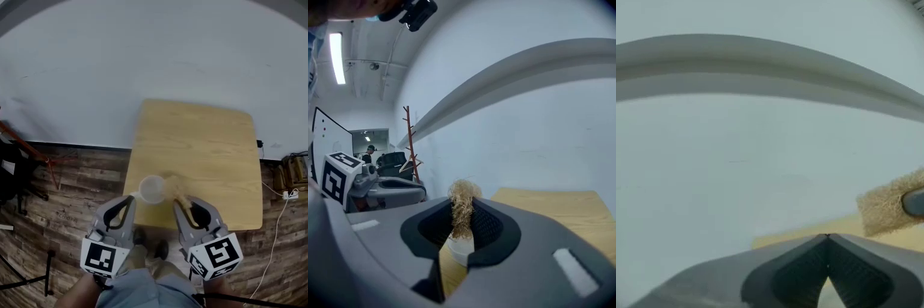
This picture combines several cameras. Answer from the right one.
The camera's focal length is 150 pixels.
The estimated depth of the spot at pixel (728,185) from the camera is 23.3 in.
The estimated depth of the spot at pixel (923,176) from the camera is 4.0 in.
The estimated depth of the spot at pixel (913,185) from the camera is 4.1 in.
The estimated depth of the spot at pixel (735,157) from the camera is 23.7 in.
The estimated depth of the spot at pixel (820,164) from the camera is 25.8 in.
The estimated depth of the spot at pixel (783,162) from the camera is 24.8 in.
